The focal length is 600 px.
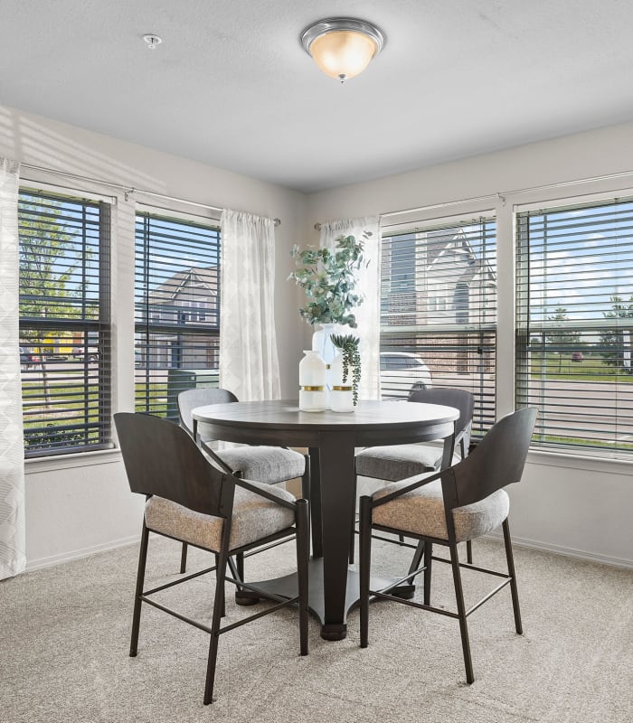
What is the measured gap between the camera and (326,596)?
2.43m

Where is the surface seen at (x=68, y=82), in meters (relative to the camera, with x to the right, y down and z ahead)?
(-1.20, -1.34, 2.91)

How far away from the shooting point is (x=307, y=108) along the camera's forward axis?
10.5 feet

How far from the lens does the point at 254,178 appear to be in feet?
14.8

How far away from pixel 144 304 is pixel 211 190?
0.96 meters

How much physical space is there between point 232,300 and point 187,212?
2.18 feet

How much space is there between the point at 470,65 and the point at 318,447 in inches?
72.0

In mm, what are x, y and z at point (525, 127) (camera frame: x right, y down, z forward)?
(1195, -1334, 3443)

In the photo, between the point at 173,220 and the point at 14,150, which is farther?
the point at 173,220

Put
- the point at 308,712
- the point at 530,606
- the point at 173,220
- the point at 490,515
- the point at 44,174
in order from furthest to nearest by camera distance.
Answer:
the point at 173,220 → the point at 44,174 → the point at 530,606 → the point at 490,515 → the point at 308,712

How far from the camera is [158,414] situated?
398 centimetres

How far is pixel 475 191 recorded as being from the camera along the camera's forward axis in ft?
12.9

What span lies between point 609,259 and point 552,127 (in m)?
0.82

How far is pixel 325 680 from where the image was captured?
2105mm

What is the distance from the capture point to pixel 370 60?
2555mm

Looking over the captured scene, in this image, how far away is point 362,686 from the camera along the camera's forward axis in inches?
81.5

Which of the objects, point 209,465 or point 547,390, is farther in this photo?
point 547,390

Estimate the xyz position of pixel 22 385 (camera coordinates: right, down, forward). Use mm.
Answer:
(-1596, 130, 3271)

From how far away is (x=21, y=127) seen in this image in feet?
10.7

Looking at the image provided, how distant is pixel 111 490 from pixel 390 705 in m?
2.29

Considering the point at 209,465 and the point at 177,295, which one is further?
the point at 177,295

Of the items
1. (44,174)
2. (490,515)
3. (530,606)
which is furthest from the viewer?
(44,174)

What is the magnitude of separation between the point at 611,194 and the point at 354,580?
256cm
